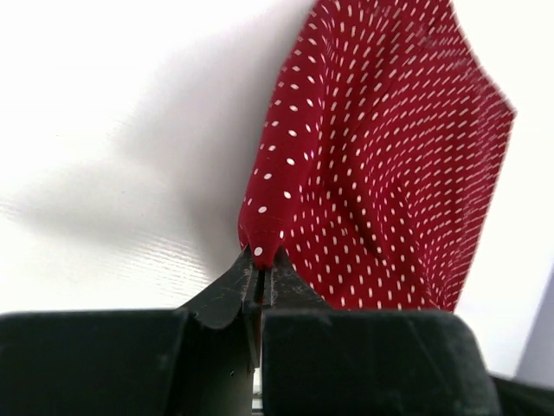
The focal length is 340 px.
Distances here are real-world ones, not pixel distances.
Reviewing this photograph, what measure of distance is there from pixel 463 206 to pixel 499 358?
1.226 feet

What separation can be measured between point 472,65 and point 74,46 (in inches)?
14.98

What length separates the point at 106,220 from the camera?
23.2 centimetres

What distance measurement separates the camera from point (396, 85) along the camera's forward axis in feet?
1.03

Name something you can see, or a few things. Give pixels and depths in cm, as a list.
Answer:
- polka-dot skirt (381,156): 32.3 cm

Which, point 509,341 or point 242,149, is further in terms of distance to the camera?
point 509,341

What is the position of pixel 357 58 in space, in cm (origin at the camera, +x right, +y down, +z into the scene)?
(6.8, -13.4, 29.3)

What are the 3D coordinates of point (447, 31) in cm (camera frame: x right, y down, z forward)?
(17.1, -18.4, 34.1)

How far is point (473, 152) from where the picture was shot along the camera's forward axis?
394 mm

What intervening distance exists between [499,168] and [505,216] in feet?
0.37

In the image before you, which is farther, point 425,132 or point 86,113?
point 425,132

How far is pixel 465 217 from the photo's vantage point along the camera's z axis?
0.41 m

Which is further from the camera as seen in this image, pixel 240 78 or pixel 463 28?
pixel 463 28

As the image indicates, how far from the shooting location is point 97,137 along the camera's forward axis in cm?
21.9

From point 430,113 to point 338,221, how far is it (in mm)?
159

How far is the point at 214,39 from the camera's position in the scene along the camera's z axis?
245 millimetres

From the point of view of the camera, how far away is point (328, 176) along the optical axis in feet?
0.98

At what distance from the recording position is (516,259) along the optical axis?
1.839 feet
